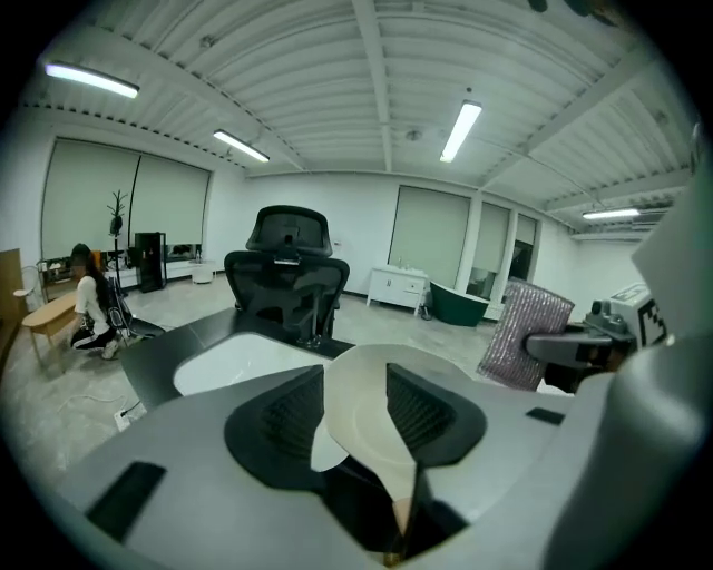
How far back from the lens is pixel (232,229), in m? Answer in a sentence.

Pixel (232,229) appears at a camera distance of 3.773 m.

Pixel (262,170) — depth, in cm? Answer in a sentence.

Seen from the camera, pixel (262,170) lies at a depth of 352.9 cm.

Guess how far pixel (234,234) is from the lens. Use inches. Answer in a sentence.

The distance from the camera to pixel (234,234) is 152.6 in.

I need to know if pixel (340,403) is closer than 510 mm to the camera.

yep

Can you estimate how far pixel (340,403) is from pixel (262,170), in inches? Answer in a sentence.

In the real scene, pixel (262,170) and pixel (340,403) are separated by 201.5 in, point to point.

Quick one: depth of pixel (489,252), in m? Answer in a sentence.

The camera is separated from pixel (489,252) by 3.153 m.

